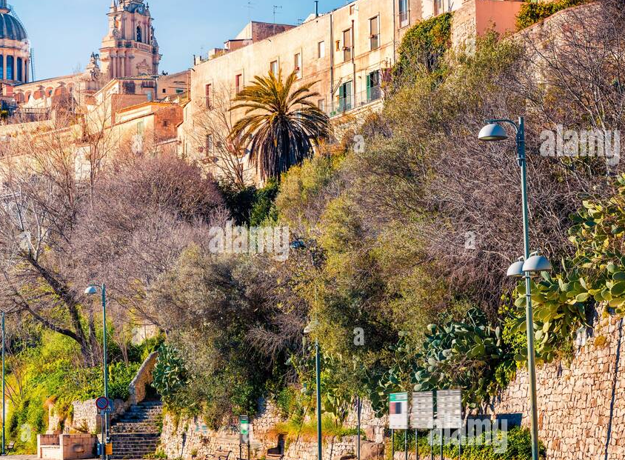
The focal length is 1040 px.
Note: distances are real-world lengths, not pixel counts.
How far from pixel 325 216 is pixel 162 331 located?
16868 millimetres

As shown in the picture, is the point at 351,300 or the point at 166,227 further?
the point at 166,227

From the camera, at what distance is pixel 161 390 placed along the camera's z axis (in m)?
40.9

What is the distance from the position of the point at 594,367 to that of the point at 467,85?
13.8 m

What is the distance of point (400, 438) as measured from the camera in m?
25.7

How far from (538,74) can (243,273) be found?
11.7m

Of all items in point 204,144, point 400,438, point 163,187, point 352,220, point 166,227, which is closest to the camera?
point 400,438

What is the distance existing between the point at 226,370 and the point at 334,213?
8201 mm

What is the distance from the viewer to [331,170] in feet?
135

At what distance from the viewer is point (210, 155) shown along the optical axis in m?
66.1

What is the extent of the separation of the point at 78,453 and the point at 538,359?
2584cm

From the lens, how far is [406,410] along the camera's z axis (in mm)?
24613

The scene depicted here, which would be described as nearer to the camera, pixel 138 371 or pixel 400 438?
pixel 400 438

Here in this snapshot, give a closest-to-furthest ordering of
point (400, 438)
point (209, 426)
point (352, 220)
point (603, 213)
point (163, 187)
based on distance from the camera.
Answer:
point (603, 213) → point (400, 438) → point (352, 220) → point (209, 426) → point (163, 187)

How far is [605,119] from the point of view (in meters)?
24.9

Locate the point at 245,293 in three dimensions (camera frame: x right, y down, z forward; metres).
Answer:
(-2.33, 2.21, 36.02)

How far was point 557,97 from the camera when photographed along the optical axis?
26.9 metres

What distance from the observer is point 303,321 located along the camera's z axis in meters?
33.5

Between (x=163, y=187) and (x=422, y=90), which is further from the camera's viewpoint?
(x=163, y=187)

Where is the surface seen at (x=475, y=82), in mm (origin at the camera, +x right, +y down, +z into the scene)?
(4859, -4390, 31672)

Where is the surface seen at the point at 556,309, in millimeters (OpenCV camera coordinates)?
(4855, 1586, 21037)

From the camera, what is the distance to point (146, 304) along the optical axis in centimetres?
4105

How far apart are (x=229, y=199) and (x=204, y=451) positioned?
21093 millimetres
